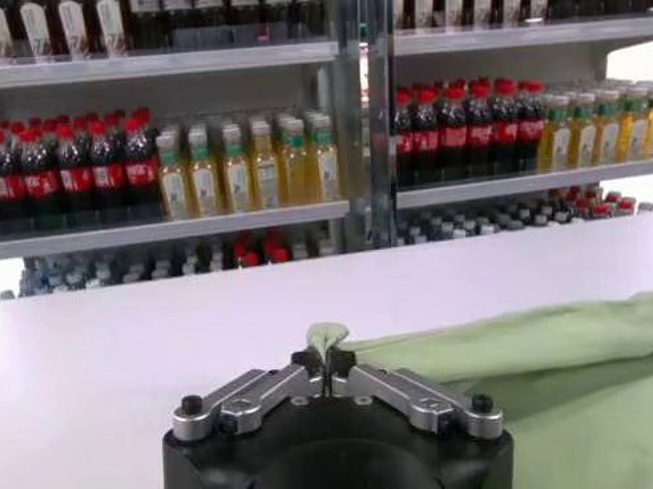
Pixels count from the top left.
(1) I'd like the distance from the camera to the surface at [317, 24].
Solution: 1.005 m
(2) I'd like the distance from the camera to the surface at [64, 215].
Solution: 0.949 m
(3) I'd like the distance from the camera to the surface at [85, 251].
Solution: 1.168 m
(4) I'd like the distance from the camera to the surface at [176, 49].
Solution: 0.933 m
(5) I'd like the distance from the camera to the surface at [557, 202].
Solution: 1.395 m
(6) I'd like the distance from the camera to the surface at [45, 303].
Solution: 0.448 m
